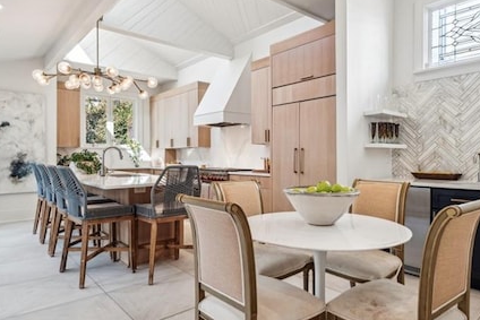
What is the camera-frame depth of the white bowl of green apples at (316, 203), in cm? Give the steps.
Edge pixels: (292, 206), (358, 193)
Physical size across the view ≈ 34.9 cm
Size in the image = √((358 - 292)² + (206 - 193)²) = 67 px
Focal length ≈ 330 px
Depth = focal length · physical size / size in the image = 330 · 34.9 / 67 = 171.9 cm
